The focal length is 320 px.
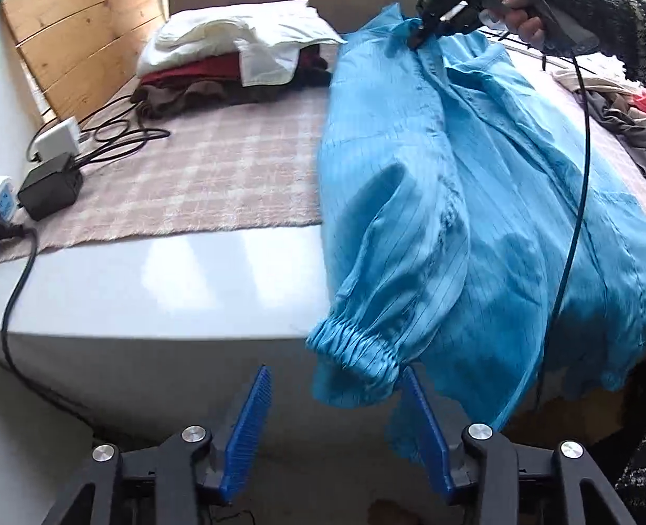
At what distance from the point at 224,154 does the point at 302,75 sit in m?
0.158

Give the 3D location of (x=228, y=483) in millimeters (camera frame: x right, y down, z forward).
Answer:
(-23, 51, 60)

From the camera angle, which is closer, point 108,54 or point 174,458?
point 174,458

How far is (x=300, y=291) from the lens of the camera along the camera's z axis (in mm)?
177

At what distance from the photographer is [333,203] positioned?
18.6 centimetres

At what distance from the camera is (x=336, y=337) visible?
13.2 centimetres

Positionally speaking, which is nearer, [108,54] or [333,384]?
[333,384]

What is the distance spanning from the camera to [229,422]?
7.8cm

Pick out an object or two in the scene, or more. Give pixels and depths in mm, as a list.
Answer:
- blue pinstriped coat (474, 181): 223 mm
- checked cloth (196, 176): 240 mm

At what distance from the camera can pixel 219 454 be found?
0.217 feet

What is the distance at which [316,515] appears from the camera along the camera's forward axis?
67.1 cm

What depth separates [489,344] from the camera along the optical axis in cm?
15.5

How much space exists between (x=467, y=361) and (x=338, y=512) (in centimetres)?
80.3

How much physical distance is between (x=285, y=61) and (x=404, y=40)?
133mm

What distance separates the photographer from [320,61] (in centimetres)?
33.2

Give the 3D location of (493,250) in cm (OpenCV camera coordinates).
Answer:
(10.4, -0.8, 17.9)

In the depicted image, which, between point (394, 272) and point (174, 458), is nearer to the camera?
point (174, 458)

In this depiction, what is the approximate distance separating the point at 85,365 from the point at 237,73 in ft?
1.042
